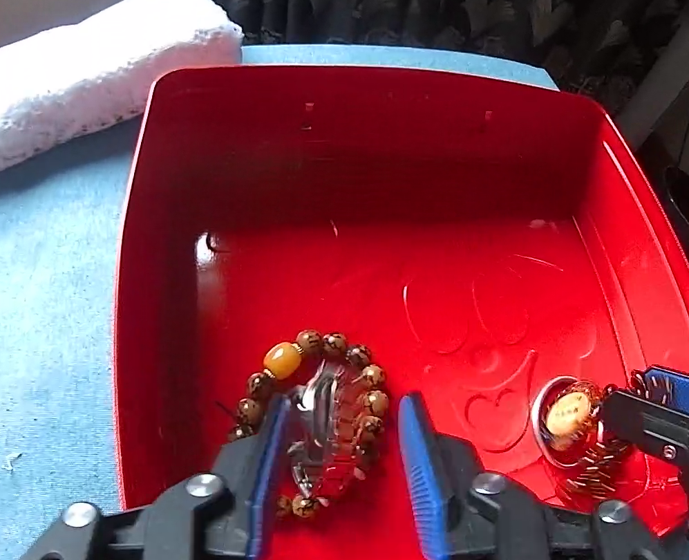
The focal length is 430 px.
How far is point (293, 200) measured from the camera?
0.729ft

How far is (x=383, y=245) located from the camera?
0.718 ft

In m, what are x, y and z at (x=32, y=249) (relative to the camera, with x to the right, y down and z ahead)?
(-0.169, -0.018, 0.185)

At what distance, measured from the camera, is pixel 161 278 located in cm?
16.7

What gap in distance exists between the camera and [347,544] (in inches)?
5.88

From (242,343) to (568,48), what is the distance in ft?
3.698

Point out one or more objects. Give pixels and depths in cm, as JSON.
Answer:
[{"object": "watch", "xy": [321, 440], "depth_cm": 15.1}]

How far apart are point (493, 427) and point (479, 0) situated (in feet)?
3.127

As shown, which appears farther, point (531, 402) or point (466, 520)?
point (531, 402)

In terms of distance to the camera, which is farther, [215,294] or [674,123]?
[674,123]

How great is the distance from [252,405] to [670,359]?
0.700ft

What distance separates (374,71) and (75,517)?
20.3 centimetres

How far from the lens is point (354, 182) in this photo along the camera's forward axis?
0.234 meters

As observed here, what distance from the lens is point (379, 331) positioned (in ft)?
0.646

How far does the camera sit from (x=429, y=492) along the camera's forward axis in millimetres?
77

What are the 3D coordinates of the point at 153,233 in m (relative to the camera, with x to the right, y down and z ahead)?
(-0.077, -0.019, 0.159)

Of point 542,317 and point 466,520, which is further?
point 542,317

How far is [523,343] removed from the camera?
0.206 meters
